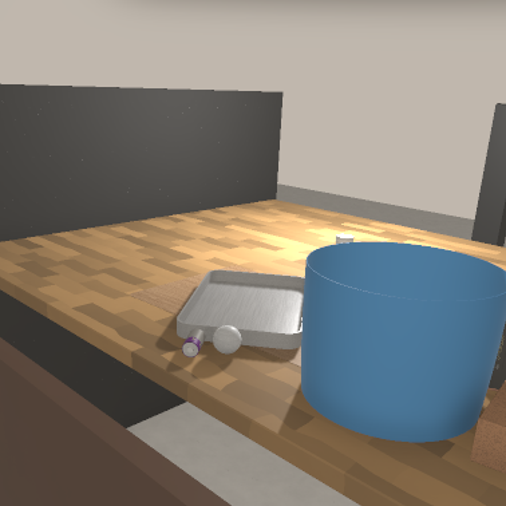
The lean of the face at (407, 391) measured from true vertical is 3 degrees.
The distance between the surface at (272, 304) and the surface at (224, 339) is 24 cm.
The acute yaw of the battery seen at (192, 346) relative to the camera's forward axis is 6 degrees.
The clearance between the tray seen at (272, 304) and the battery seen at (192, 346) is 1 cm.
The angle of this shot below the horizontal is 16 degrees.
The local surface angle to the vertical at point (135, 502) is 0 degrees.
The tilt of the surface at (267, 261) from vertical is 90 degrees.
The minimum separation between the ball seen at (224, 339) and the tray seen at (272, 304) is 1 cm.
